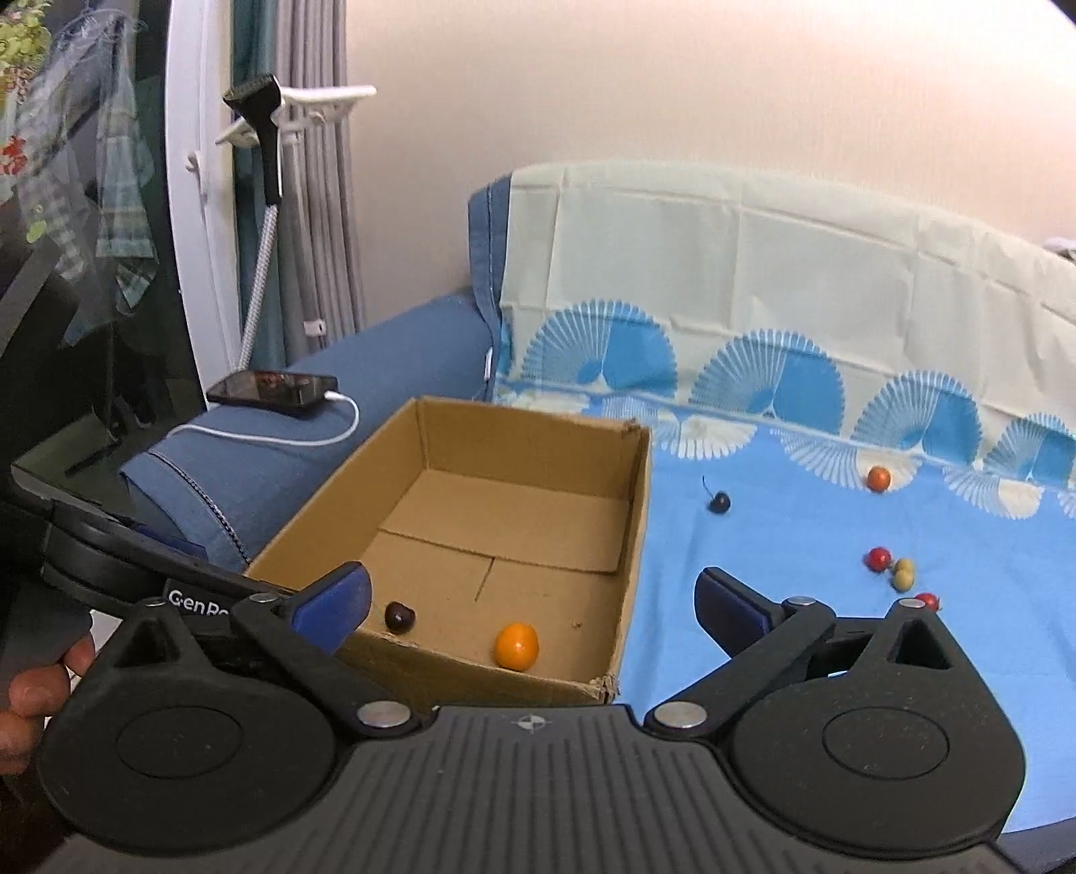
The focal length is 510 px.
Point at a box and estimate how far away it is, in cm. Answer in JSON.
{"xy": [483, 517], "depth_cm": 57.3}
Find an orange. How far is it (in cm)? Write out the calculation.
Position in the image: (517, 641)
Endpoints: (495, 641), (538, 651)
Size in the image = sqrt((538 - 495)**2 + (651 - 641)**2) = 44 px
True size ~ 3.6 cm
Distance = focal length * true size / size in the image = 510 * 3.6 / 44 = 41.7 cm
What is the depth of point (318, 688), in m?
0.06
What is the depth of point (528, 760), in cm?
5.0
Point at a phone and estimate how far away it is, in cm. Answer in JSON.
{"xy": [267, 390], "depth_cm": 52.7}
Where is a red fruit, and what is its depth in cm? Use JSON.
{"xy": [879, 557], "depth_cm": 49.8}
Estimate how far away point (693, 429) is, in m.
0.79
